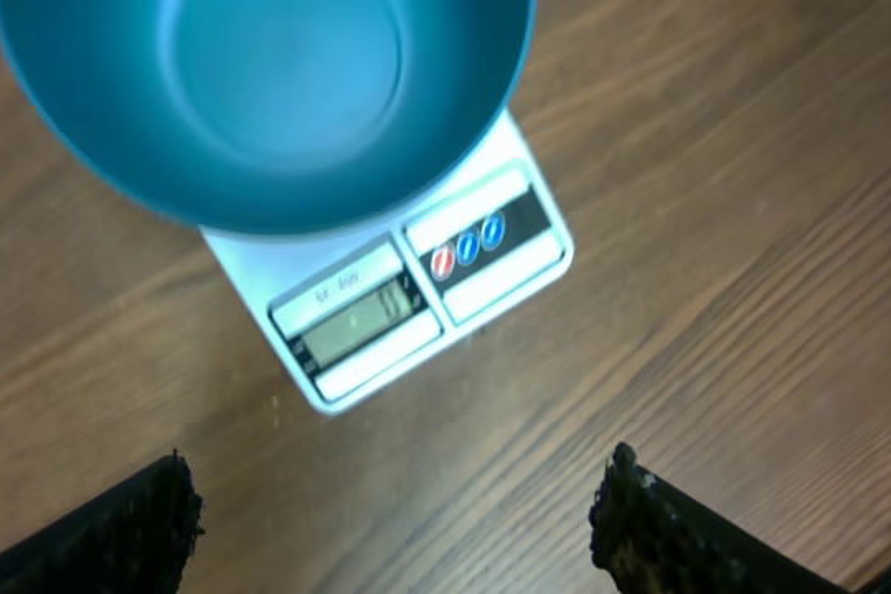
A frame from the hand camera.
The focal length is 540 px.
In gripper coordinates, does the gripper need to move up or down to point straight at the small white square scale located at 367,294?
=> down
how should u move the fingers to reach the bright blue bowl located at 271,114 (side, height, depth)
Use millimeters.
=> left by 59 mm, up by 41 mm, forward by 173 mm
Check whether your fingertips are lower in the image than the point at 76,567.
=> no
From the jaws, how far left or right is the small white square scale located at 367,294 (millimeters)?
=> left by 19 mm
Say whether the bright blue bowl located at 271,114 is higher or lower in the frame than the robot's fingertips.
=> higher
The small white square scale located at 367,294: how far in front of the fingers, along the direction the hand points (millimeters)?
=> 159 mm
